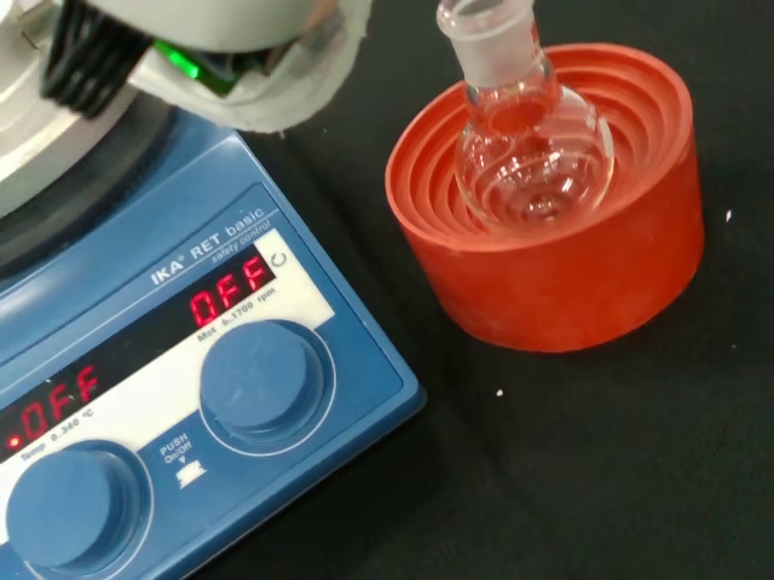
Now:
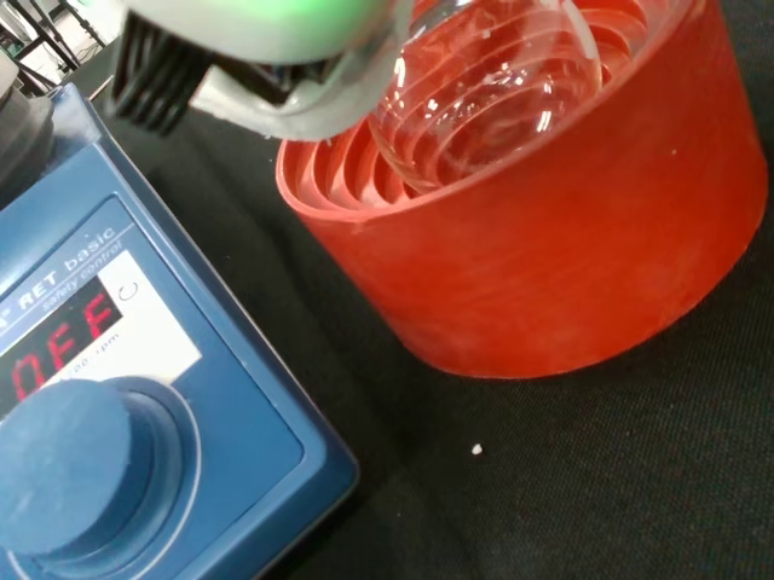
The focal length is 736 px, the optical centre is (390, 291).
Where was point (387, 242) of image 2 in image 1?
[470, 264]
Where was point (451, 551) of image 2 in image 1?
[480, 452]
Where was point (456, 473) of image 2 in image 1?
[485, 406]
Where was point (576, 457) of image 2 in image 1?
[561, 406]
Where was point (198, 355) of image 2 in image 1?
[333, 313]
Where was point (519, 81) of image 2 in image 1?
[559, 166]
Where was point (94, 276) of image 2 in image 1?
[251, 243]
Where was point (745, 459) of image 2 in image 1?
[658, 421]
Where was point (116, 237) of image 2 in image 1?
[265, 217]
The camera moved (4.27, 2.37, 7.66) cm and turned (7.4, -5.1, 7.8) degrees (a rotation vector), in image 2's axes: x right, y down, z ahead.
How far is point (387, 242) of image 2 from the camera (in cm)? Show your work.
Match in image 1: (470, 264)
Lens distortion: small
Without the rotation = (470, 264) rotated by (-7.4, 5.1, -7.8) degrees = (539, 344)
Shift in x = 539 - 387 = 152 px
Pixels from centre = 539 - 390 = 149 px
Depth = (focal length · move right - pixels from centre · move ahead) / shift = (736 · 4.27 - 149 · 7.66) / 152 = (3142.72 - 1141.34) / 152 = 2001.38 / 152 = 13.2 cm
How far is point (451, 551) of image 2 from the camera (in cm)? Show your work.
Match in image 1: (480, 452)
Lens distortion: small
Without the rotation = (480, 452) rotated by (-7.4, 5.1, -7.8) degrees = (581, 539)
Shift in x = 581 - 451 = 130 px
Pixels from centre = 581 - 390 = 191 px
Depth = (focal length · move right - pixels from centre · move ahead) / shift = (736 · 4.27 - 191 · 7.66) / 130 = (3142.72 - 1463.06) / 130 = 1679.66 / 130 = 12.9 cm
